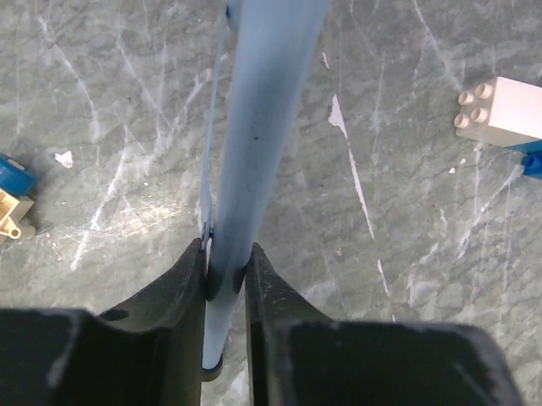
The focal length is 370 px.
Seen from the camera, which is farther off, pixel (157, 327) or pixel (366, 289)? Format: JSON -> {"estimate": "pixel (366, 289)"}
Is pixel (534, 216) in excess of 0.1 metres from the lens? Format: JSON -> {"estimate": true}
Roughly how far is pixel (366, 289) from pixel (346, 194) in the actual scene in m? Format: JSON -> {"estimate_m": 0.066}
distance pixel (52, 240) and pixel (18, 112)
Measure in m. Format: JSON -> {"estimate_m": 0.082}
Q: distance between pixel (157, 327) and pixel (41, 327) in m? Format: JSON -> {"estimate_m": 0.032}
